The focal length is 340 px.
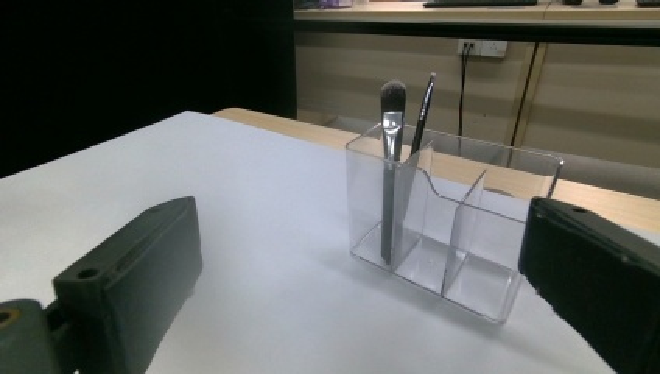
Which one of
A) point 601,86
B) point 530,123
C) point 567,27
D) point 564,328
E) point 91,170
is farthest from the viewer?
point 530,123

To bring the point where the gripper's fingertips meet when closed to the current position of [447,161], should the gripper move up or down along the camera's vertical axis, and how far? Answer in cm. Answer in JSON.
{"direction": "up", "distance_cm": 2.5}

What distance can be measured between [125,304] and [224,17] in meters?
1.51

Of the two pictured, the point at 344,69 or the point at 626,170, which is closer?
the point at 626,170

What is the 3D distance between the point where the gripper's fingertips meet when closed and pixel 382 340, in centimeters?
14.4

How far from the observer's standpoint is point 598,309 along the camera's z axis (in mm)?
68

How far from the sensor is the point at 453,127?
145.0 cm

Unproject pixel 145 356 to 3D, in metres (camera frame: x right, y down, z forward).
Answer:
(-0.036, 0.033, 0.066)

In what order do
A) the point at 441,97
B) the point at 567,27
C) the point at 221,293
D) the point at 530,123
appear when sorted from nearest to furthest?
the point at 221,293, the point at 567,27, the point at 530,123, the point at 441,97

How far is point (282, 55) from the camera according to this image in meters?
1.34

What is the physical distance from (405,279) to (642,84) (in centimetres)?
128.5

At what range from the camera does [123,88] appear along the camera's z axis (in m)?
1.05

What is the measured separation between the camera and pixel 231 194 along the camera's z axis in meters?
0.38

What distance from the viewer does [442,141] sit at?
0.826ft

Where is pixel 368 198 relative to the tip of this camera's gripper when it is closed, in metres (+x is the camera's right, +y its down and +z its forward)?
(0.019, 0.002, 0.133)

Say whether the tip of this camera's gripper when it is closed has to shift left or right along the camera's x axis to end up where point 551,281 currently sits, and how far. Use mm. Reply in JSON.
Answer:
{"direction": "right", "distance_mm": 44}

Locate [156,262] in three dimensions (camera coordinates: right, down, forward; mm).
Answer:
(-36, 16, 69)

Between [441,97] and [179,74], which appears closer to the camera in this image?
[179,74]

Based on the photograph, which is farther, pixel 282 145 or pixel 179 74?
pixel 179 74

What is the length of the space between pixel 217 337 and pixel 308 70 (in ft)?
5.47

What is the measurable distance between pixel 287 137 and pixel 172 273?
17.21 inches

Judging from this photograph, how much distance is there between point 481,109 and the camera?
1363 mm

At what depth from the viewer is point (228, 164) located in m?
0.44

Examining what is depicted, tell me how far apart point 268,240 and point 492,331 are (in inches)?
7.52

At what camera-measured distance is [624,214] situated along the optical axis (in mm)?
342

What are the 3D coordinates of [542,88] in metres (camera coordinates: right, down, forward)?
(0.774, -0.356, 1.220)

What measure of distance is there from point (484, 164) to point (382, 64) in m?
1.37
